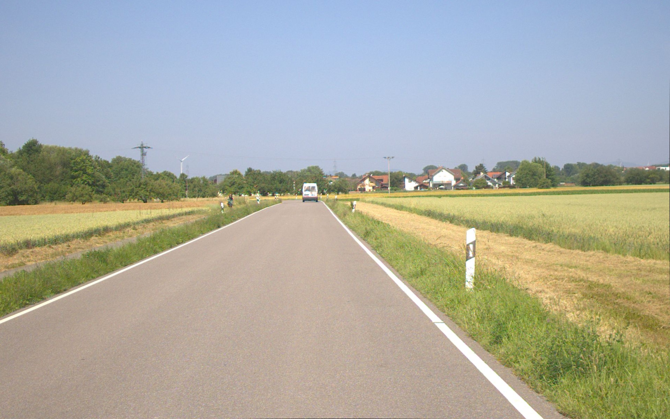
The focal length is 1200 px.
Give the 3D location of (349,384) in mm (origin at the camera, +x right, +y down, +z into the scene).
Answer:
(129, 1418, 9503)

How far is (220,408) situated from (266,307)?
7.27m

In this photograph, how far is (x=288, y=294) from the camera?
17.7 m

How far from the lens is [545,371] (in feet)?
31.0

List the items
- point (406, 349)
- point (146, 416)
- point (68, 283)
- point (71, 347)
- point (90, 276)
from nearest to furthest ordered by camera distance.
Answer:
1. point (146, 416)
2. point (406, 349)
3. point (71, 347)
4. point (68, 283)
5. point (90, 276)

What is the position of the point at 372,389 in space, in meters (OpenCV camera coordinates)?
(0.31, 1.43, 9.31)

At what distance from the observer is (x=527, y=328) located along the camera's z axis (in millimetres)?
11163

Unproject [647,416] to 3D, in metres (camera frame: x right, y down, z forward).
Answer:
(1.96, 1.31, 7.45)

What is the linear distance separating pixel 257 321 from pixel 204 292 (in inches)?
174

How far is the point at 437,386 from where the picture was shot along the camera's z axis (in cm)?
950

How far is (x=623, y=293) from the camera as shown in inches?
884

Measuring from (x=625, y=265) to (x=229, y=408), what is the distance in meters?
24.1

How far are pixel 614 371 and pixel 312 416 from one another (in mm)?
2332

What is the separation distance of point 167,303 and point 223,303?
3.03ft

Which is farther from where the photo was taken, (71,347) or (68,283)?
(68,283)

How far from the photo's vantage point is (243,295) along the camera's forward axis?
17548mm

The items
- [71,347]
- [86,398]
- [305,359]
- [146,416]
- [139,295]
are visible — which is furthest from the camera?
[139,295]

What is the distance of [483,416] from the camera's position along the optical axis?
26.9 ft

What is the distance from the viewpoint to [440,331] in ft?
43.0

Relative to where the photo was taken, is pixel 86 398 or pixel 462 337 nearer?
pixel 86 398

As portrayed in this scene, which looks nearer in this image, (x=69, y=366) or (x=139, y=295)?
(x=69, y=366)

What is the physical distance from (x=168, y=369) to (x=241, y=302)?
6.02m

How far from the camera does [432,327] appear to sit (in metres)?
13.6
